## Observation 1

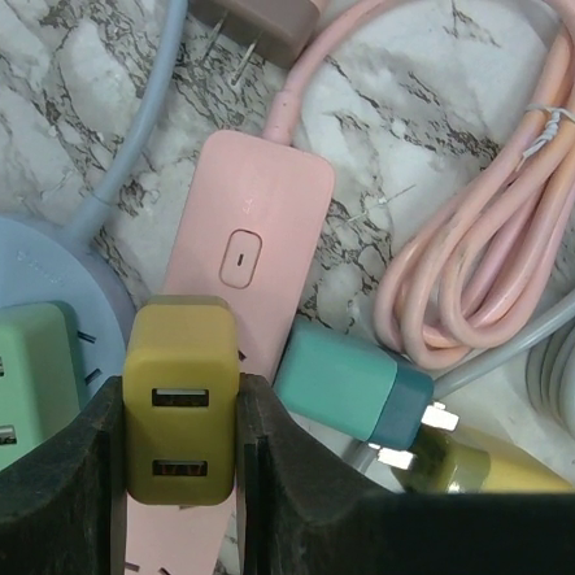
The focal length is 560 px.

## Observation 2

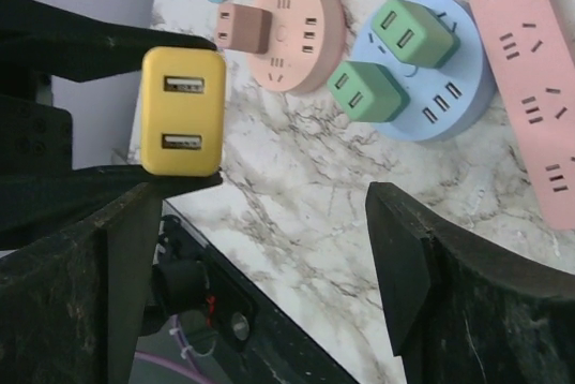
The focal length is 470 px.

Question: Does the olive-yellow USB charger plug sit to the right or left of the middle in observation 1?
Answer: Left

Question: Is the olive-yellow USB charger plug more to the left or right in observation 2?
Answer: Left

